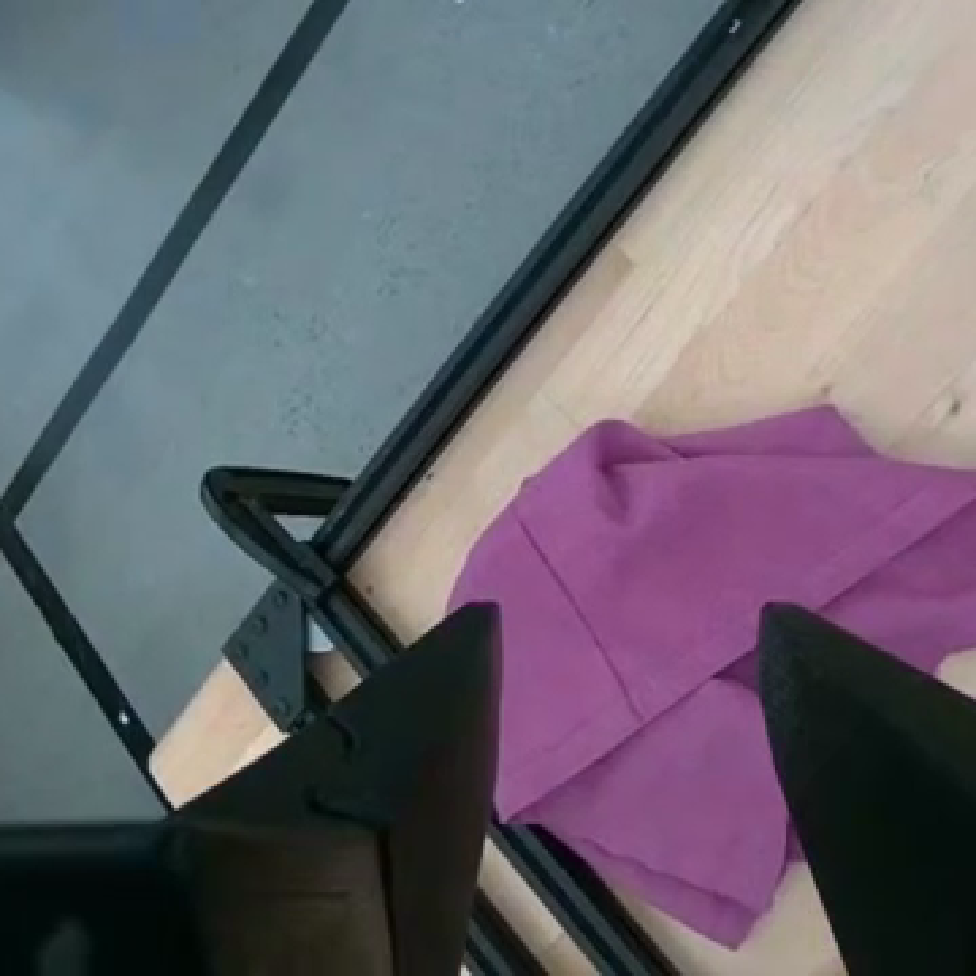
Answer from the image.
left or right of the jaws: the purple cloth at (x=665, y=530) Pretty sure it's right.
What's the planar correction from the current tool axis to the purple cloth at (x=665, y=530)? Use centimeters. Move 3.5 centimeters right and 8.1 centimeters down.
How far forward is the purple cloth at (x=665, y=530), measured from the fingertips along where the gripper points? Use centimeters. Approx. 24.0 centimeters.
